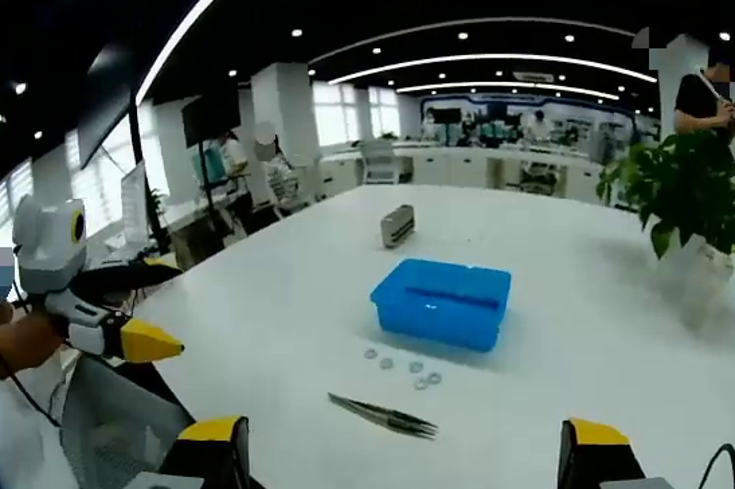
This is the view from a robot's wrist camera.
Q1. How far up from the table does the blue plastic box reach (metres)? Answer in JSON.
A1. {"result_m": 0.050}

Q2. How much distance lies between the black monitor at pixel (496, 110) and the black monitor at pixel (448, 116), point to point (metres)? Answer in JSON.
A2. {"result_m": 1.000}

